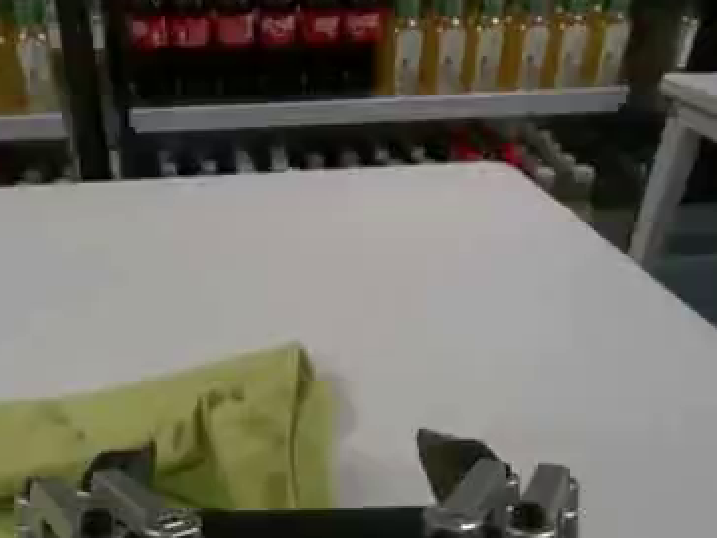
depth to the point at column 493, row 298 (centimetres) = 48
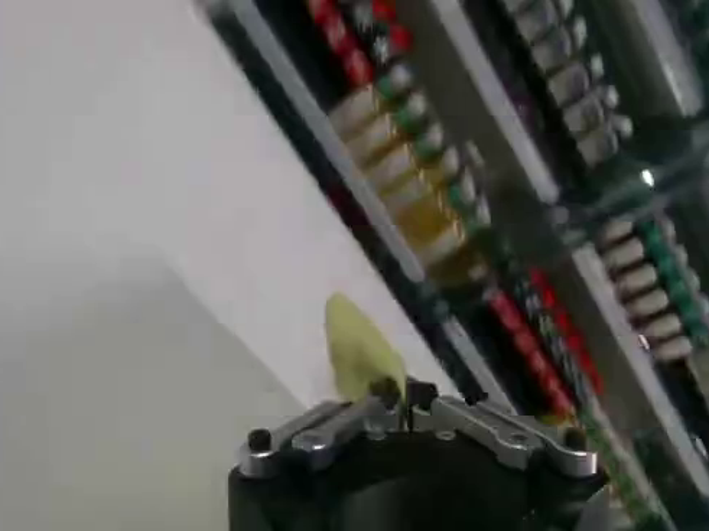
depth to the point at column 459, row 300 (centimetres) = 105
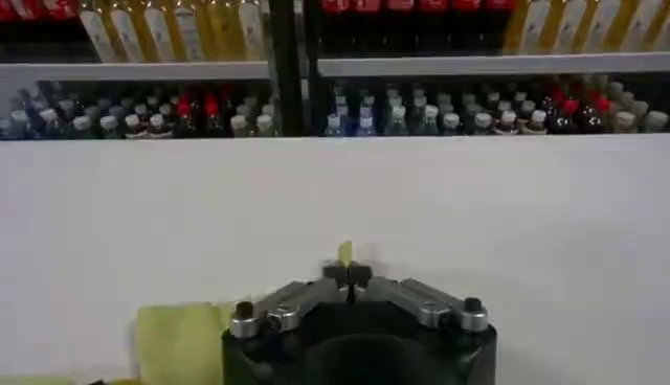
depth to the point at column 405, row 250 (centimetres) = 24
